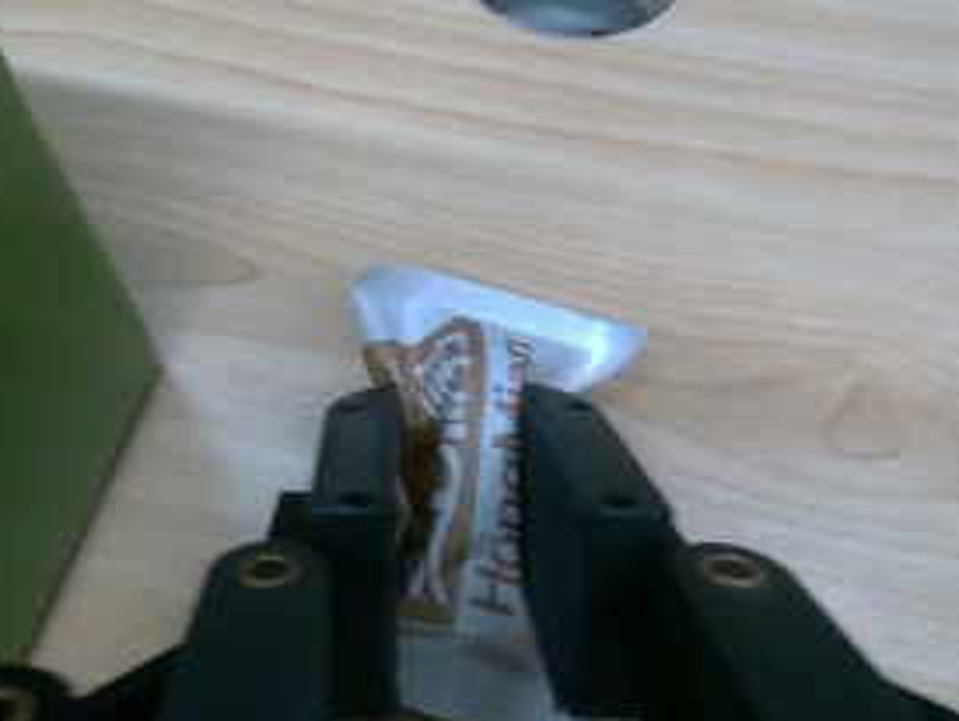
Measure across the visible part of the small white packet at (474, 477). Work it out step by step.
Actual size ~ 5.6 cm
Edges: (438, 715), (502, 293)
Apparent size = sqrt((502 - 438)**2 + (715 - 293)**2) = 427 px
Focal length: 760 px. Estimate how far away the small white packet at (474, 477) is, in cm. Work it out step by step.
Distance from the camera = focal length * actual size / apparent size = 760 * 5.6 / 427 = 10.0 cm
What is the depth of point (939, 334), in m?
0.13
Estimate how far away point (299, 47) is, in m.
0.17
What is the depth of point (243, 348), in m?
0.13
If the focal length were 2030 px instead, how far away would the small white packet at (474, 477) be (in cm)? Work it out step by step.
Distance from the camera = focal length * actual size / apparent size = 2030 * 5.6 / 427 = 26.6 cm
